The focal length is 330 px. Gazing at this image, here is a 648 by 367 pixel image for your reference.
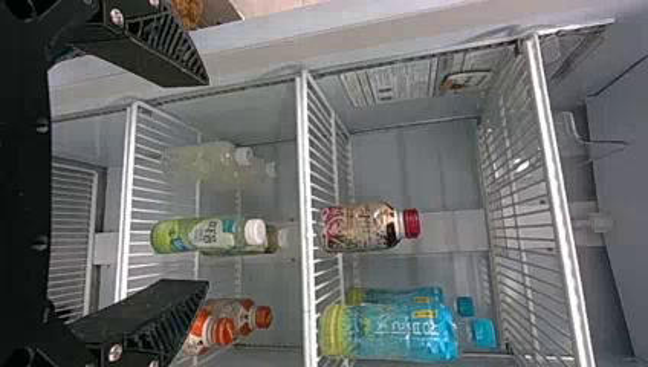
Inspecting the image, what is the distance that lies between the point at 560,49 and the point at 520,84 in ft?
0.23

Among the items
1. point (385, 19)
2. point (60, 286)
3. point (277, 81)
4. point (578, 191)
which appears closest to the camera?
point (385, 19)

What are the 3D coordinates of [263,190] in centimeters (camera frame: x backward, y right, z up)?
(-80.4, -15.8, -2.0)

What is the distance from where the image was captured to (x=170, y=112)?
1.929 feet

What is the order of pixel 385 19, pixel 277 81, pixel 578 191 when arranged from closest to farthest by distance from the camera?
pixel 385 19 < pixel 277 81 < pixel 578 191

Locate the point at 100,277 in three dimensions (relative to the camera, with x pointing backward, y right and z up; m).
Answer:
(-0.892, -0.621, -0.259)

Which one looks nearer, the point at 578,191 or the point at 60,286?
the point at 578,191

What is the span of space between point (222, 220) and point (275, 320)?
340 millimetres

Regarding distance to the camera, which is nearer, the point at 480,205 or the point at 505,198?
the point at 505,198

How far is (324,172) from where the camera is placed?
1.874 ft

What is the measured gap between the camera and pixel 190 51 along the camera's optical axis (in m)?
0.15

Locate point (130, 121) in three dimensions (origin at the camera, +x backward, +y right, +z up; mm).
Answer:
(-508, -306, 93)

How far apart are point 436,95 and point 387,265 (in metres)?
0.36

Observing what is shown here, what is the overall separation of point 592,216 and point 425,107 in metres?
0.35

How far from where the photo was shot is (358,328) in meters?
0.40

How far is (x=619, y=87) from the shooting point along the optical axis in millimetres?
536

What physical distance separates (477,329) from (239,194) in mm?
598

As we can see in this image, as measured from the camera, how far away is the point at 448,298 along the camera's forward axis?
67.3 centimetres

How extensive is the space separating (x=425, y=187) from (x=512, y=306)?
27.7 centimetres

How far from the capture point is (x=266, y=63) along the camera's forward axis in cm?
45.0

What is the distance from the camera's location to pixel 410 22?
0.38 metres

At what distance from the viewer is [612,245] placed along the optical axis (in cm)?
58.6

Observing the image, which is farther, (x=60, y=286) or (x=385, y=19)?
(x=60, y=286)
